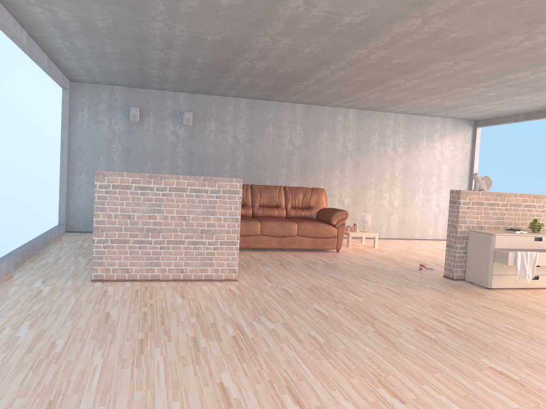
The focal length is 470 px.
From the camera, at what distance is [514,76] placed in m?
5.76

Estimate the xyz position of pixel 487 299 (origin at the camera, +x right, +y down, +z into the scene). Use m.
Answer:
(2.11, 0.94, 4.65)

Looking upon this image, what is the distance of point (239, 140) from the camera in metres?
8.46

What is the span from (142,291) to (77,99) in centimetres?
476

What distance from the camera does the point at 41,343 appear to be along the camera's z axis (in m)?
2.87

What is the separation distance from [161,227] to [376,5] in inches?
109

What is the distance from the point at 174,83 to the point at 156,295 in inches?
166

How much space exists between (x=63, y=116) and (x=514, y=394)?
7.33m

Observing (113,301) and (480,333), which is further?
(113,301)

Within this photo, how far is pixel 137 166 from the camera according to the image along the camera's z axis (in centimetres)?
804

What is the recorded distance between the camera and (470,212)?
5.51 meters

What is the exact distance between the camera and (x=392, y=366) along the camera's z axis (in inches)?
111

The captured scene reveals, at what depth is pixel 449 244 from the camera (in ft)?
18.5

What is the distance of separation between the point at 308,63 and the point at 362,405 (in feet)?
14.0

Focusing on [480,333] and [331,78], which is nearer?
[480,333]

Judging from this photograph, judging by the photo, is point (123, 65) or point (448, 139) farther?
point (448, 139)

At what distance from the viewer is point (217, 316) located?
361 cm

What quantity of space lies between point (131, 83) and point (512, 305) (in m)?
6.23

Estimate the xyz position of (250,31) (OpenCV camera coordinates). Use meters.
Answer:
(-0.22, -1.66, 4.52)

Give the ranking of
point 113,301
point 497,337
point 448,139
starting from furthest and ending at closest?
1. point 448,139
2. point 113,301
3. point 497,337

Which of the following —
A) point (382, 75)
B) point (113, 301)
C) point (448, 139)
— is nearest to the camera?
point (113, 301)

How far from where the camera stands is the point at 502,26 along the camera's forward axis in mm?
4015

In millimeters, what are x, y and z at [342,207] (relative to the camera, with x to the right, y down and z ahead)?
(1320, 56, 9037)
